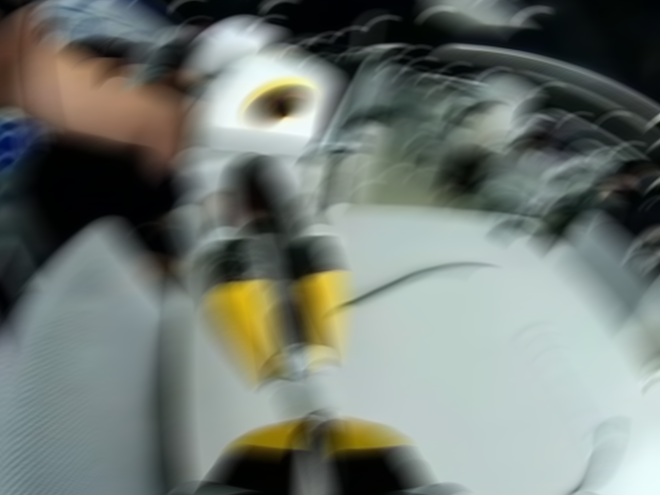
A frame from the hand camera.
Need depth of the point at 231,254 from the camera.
Around 12.5 centimetres.
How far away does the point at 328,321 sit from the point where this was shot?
Somewhere near 13.6 centimetres.
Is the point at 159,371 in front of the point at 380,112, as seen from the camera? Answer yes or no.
yes
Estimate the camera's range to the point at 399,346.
Somewhere near 35.1 centimetres.
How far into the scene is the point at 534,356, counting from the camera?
36.8 centimetres, roughly.
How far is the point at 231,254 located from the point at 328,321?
5.8 centimetres or so.
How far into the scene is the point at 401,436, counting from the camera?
Roughly 24.3 centimetres.
